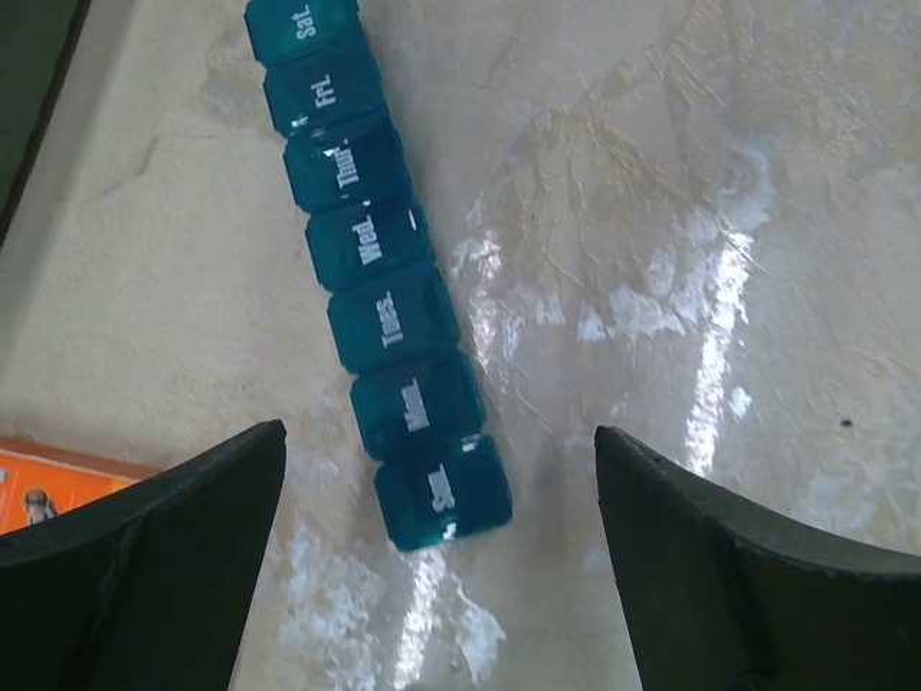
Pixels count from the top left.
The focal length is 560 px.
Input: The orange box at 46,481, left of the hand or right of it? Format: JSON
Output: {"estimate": "left"}
